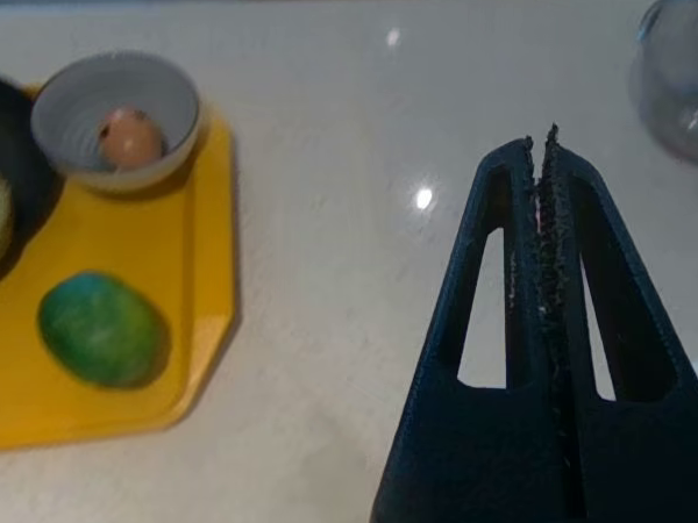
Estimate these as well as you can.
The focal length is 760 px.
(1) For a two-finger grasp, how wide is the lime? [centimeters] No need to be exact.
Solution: 8
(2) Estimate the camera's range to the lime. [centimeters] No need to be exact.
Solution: 46
